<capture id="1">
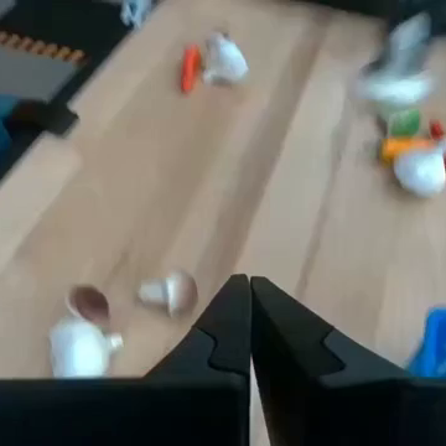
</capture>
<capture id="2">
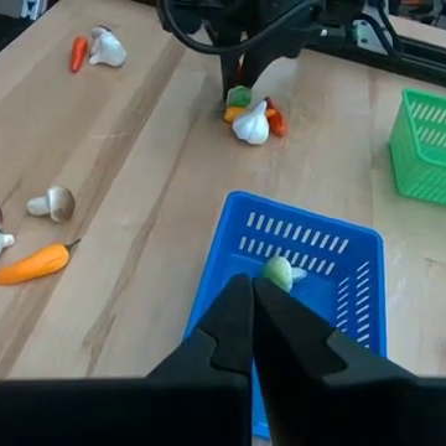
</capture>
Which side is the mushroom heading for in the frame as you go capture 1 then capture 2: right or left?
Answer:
left
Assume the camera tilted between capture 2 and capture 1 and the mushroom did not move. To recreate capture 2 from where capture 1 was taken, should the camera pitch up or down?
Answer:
down
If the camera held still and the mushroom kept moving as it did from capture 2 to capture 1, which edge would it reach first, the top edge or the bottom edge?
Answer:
the bottom edge
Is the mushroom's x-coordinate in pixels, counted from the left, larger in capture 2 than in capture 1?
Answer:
no
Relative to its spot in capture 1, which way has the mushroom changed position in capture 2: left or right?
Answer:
left
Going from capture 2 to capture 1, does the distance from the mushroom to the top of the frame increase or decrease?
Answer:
increase
